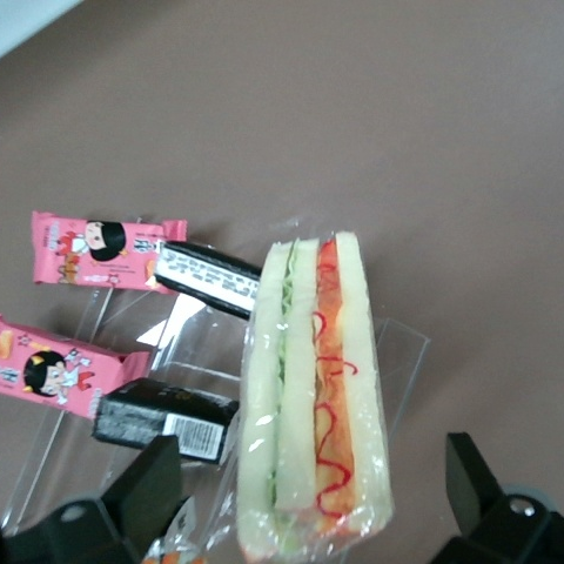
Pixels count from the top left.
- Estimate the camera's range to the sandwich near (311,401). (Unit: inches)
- 7 inches.
